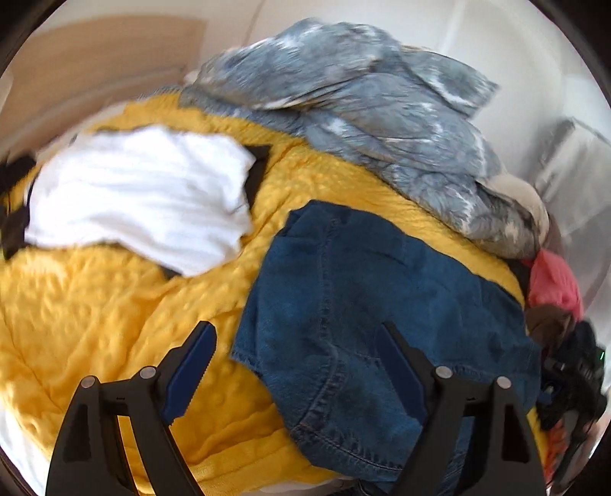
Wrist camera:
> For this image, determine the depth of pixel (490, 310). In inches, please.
10.3 inches
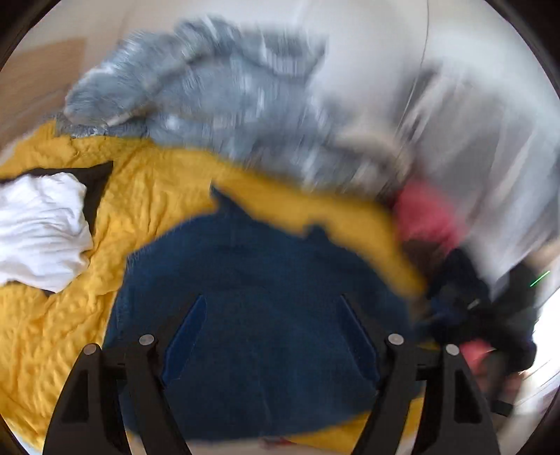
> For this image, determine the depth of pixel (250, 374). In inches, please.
7.5 inches
